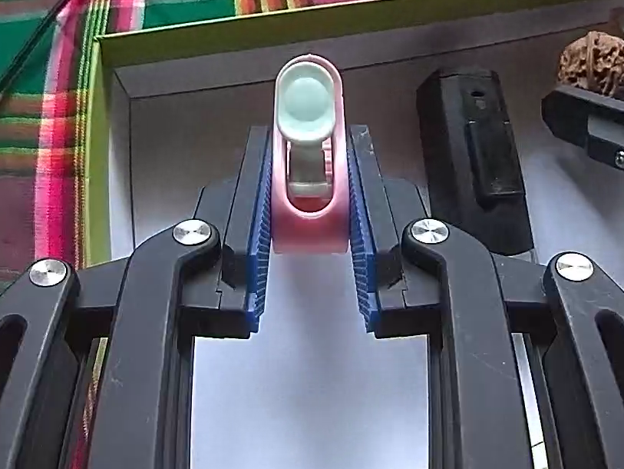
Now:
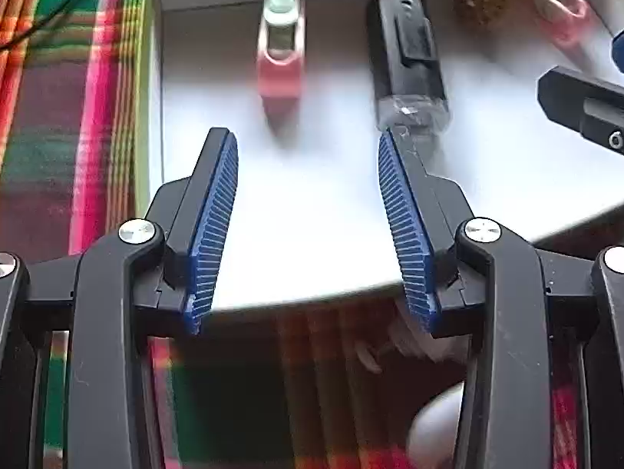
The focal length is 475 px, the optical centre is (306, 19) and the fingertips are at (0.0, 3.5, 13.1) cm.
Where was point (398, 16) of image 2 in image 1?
[471, 121]
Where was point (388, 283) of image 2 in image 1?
out of view
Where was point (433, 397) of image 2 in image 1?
out of view
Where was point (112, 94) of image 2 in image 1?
[68, 224]
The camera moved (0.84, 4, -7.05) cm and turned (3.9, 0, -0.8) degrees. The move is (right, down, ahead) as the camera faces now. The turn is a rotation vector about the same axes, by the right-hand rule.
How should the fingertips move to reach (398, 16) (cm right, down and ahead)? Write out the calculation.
Same point in image 1: (471, 121)
Lens distortion: small
Without the rotation = (471, 121) rotated by (-3.9, 0, 0.8) degrees = (472, 158)
Shift in y = 158 − 16 = 142 px
Pixels from centre = 158 − 19 = 139 px
Depth = (focal length × move down − pixels from centre × move ahead) ÷ shift = (475 × 4 − 139 × (-7.05)) ÷ 142 = (1900 − (-979.95)) ÷ 142 = 2879.95 ÷ 142 = 20.3 cm
Right of the camera = (x − centre x) × depth ÷ focal length = (398 − 306) × 20.3 ÷ 475 = 3.9 cm
Down from the camera = (y − centre y) × depth ÷ focal length = (16 − 19) × 20.3 ÷ 475 = -0.1 cm
Offset = (right, down, depth) − fingertips = (3.9, -0.1, 20.3) − (0.0, 3.5, 13.1) = (3.9, -3.6, 7.2) cm
Is that point where the fingertips would close? no
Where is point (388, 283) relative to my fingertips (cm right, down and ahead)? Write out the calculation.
Same point in image 1: out of view, so can't triangulate
Depth ≈ 11.3 cm
Right of the camera ≈ 2.2 cm
Down from the camera ≈ 7.1 cm
Offset = (right, down, depth) − fingertips = (2.2, 7.1, 11.3) − (0.0, 3.5, 13.1) = (2.2, 3.6, -1.8) cm
Is that point where the fingertips would close? no
